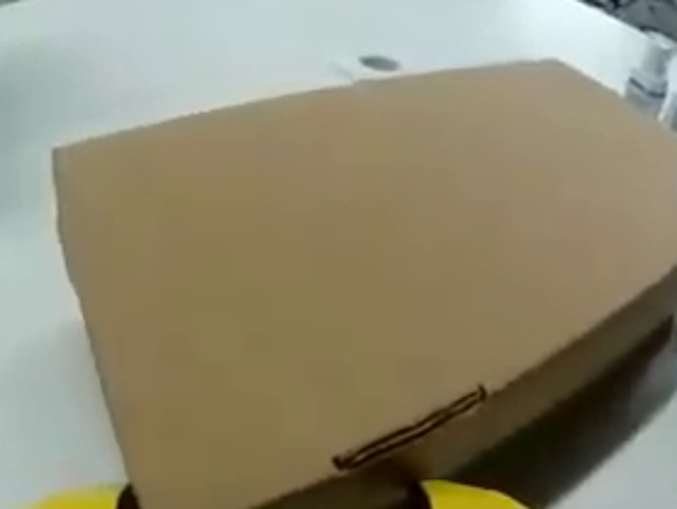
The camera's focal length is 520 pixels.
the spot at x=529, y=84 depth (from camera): 10.2 inches
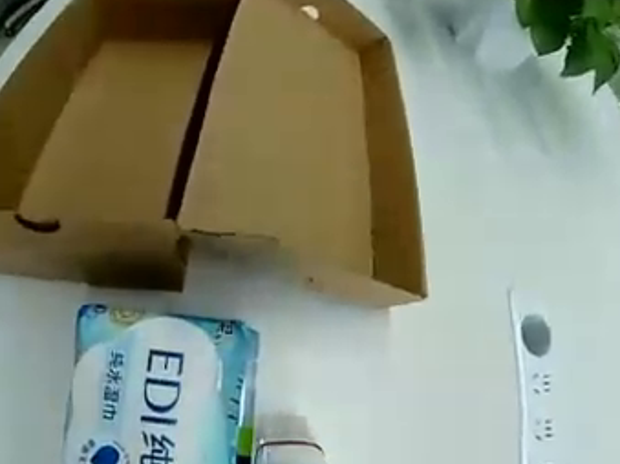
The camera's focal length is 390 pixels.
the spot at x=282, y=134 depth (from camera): 9.8 inches
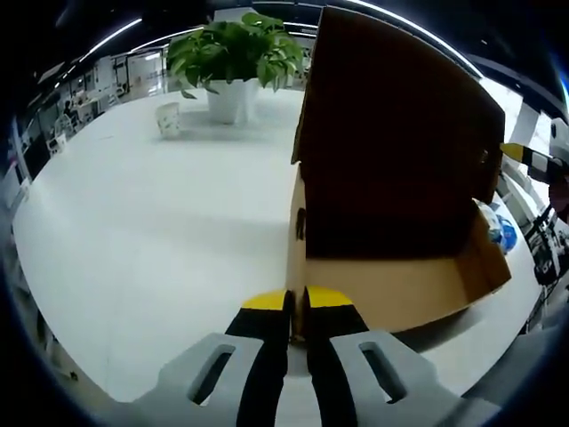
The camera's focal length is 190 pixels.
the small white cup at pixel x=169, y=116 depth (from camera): 13.8 inches
